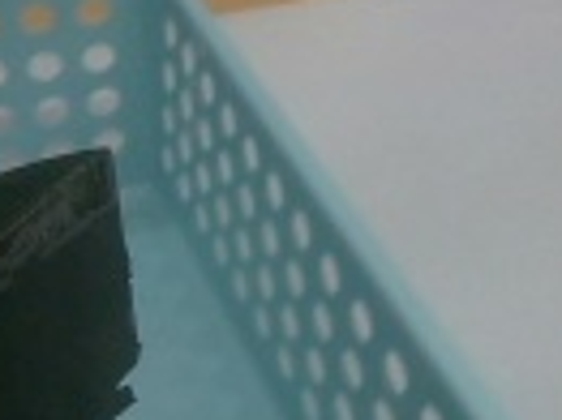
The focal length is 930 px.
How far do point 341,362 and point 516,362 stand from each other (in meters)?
0.084

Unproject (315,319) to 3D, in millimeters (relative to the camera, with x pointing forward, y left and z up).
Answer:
(229, -9, -26)

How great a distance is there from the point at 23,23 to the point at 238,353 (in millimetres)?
112

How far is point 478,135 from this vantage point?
362 millimetres

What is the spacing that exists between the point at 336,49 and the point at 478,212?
112 millimetres

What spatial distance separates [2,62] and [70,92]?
2.2 cm

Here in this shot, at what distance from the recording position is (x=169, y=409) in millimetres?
267

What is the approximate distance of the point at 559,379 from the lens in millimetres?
275

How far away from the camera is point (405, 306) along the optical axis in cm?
18.7

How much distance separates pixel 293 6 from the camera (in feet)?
1.401

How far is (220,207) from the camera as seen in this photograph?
0.277 m

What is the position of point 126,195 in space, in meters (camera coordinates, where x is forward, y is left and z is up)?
(0.325, 0.048, 0.005)

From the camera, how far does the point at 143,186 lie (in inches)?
12.85

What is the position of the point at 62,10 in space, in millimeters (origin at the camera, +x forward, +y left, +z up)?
(286, 61, 58)

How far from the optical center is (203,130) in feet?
0.900

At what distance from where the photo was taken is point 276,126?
0.748ft
